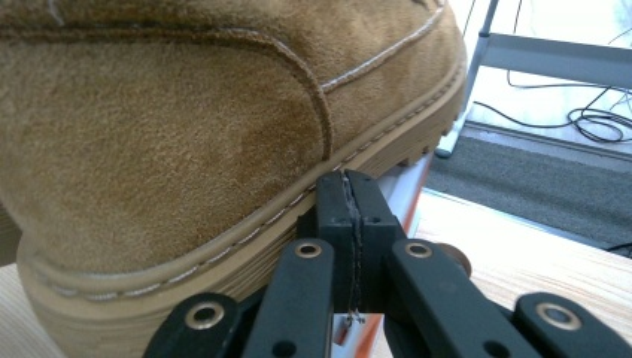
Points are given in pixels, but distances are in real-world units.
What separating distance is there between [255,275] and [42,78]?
0.069 meters

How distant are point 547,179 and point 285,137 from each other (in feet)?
4.803

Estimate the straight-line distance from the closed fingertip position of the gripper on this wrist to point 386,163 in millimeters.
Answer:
45

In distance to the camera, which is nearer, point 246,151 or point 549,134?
point 246,151

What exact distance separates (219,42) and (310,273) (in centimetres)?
6.5

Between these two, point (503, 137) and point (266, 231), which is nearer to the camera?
point (266, 231)

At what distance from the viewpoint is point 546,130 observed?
1471 millimetres

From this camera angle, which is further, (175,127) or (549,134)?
(549,134)

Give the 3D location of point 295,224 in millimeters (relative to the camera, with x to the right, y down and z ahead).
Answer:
(-6, 14, 97)

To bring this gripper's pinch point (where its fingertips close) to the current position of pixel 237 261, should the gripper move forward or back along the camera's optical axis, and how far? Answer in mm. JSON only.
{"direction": "back", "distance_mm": 24}

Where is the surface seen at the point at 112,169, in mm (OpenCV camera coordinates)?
(-52, -2, 83)

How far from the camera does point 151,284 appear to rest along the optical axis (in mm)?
84

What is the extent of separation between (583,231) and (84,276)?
1.388 metres

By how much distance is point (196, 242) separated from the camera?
0.088 m

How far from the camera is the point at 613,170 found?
126.8 cm

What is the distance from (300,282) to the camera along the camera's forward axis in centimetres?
6.1

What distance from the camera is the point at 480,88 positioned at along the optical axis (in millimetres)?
1746

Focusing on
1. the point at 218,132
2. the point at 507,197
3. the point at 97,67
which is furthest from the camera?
the point at 507,197

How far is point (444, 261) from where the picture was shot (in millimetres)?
67

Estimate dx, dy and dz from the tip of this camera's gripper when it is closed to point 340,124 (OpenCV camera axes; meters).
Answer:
(0.001, -0.027, 0.014)

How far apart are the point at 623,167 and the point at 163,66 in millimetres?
1740

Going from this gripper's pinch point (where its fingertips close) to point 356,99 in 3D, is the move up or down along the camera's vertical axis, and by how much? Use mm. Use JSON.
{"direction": "up", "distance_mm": 38}

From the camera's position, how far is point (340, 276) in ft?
0.261

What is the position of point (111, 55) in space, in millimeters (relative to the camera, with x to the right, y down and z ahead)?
(-48, -29, 76)

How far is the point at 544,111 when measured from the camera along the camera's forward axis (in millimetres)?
1577

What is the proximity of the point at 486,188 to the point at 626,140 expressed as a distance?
73.6cm

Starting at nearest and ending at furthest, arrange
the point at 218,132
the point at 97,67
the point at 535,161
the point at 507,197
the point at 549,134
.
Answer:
the point at 97,67
the point at 218,132
the point at 507,197
the point at 535,161
the point at 549,134
